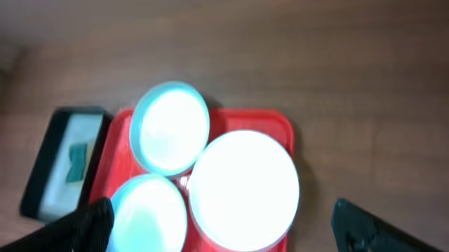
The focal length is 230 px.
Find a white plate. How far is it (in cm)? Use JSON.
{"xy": [243, 199], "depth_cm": 37.4}
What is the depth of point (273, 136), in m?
0.398
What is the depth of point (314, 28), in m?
0.441
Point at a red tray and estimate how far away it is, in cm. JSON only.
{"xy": [119, 168], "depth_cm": 49.4}
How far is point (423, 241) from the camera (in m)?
0.289
